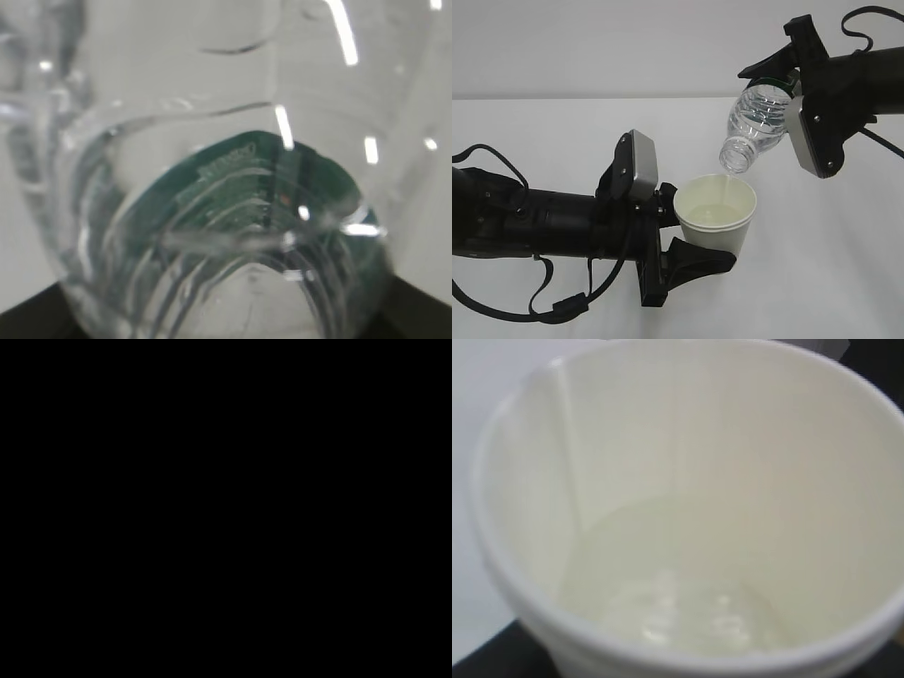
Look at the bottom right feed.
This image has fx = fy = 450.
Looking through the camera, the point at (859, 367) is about 108.7 cm away.
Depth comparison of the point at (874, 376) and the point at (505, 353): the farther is the point at (874, 376).
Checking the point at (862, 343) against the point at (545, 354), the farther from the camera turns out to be the point at (862, 343).
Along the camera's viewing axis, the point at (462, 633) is 26.7 cm out.
